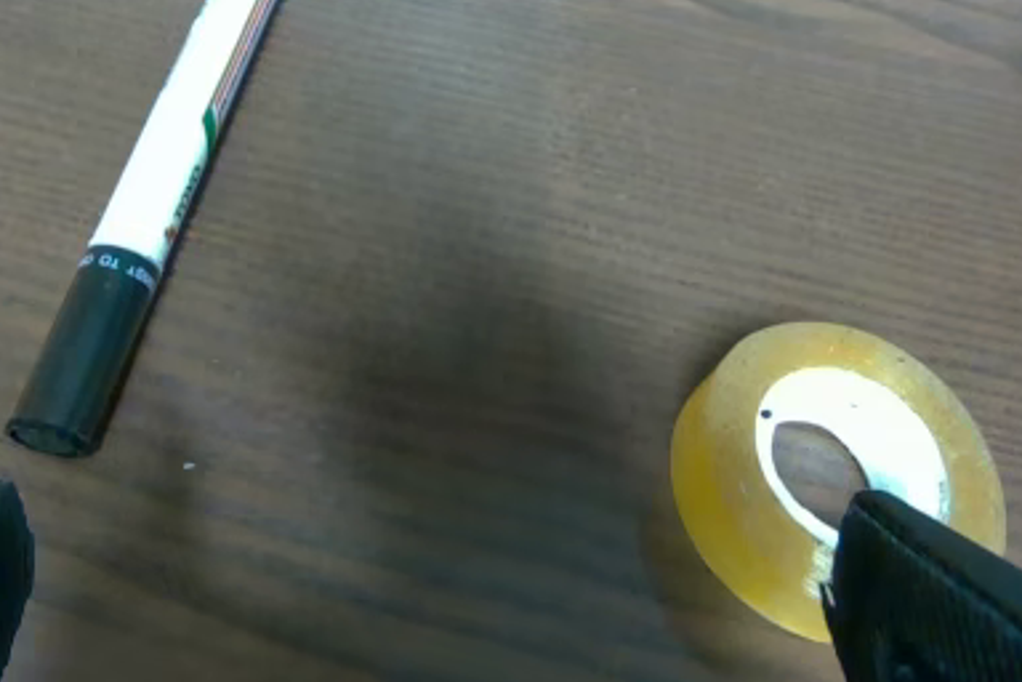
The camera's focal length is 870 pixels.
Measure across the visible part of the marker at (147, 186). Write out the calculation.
Actual size ≈ 1.5 cm
Opposite edges: (123, 176), (191, 206)
Size in pixels = sqrt((191 - 123)^2 + (206 - 176)^2) = 74 px
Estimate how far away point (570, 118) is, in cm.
21.7
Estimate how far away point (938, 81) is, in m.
0.237
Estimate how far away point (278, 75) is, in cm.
21.6
